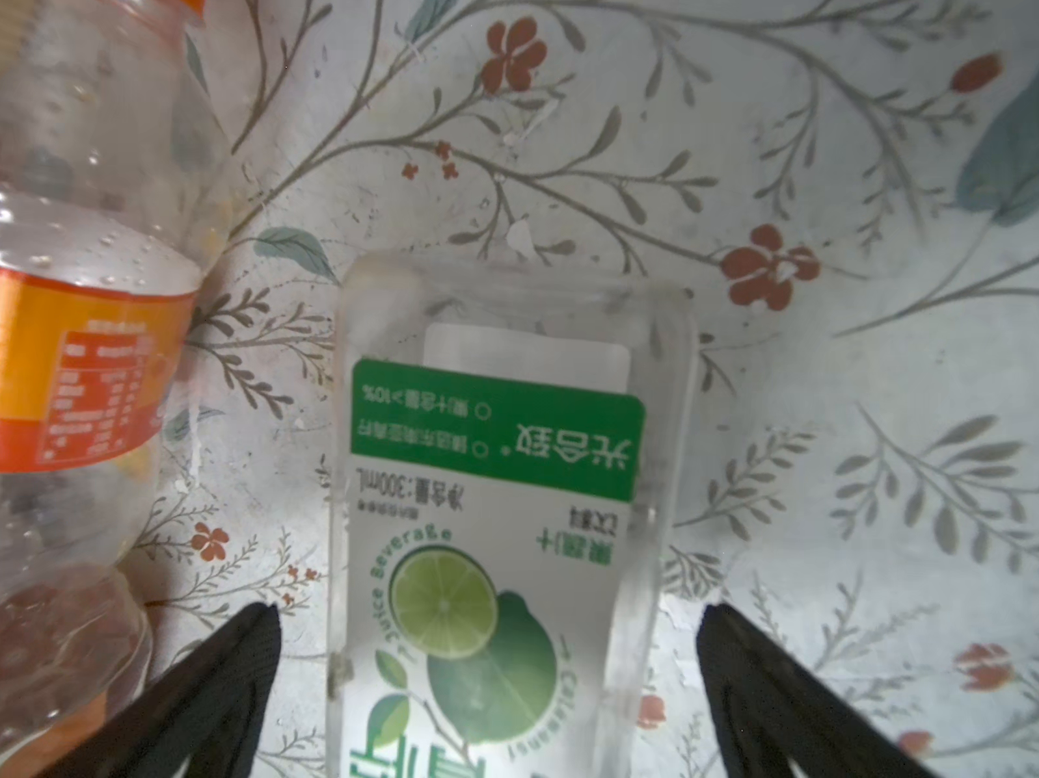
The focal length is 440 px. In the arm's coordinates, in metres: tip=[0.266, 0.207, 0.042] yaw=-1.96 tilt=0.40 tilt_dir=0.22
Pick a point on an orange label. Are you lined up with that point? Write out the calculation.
Orange label: pixel (23, 350)
Going straight down, the gripper lands at: (485, 628)
Gap right in the picture ≈ -0.085 m
Gap up in the picture ≈ 0.057 m
Picture right, in the arm's axes = (cos(yaw), sin(yaw)) = (cos(-1.96), sin(-1.96)) = (-0.379, -0.925)
Picture up, in the arm's axes = (-sin(yaw), cos(yaw)) = (0.925, -0.379)
Move = gap right × picture right + gap up × picture up = -0.085 × (-0.379, -0.925) + 0.057 × (0.925, -0.379) = (0.085, 0.057) m
New position = tip + move = (0.266, 0.207) + (0.085, 0.057) = (0.351, 0.264) m
Length of the move = √(0.085² + 0.057²) = 0.102 m
Lined up (within 0.02 m)? 0.102 ≥ 0.02, so no
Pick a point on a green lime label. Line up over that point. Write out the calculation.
Green lime label: pixel (497, 525)
Going straight down, the gripper lands at: (485, 628)
Gap right in the picture ≈ 0.004 m
Gap up in the picture ≈ 0.027 m
Picture right, in the arm's axes = (cos(yaw), sin(yaw)) = (cos(-1.96), sin(-1.96)) = (-0.379, -0.925)
Picture up, in the arm's axes = (-sin(yaw), cos(yaw)) = (0.925, -0.379)
Move = gap right × picture right + gap up × picture up = 0.004 × (-0.379, -0.925) + 0.027 × (0.925, -0.379) = (0.023, -0.014) m
New position = tip + move = (0.266, 0.207) + (0.023, -0.014) = (0.289, 0.193) m
Length of the move = √(0.023² + (-0.014)²) = 0.027 m
Already lined up (within 0.02 m)? 0.027 ≥ 0.02, so no
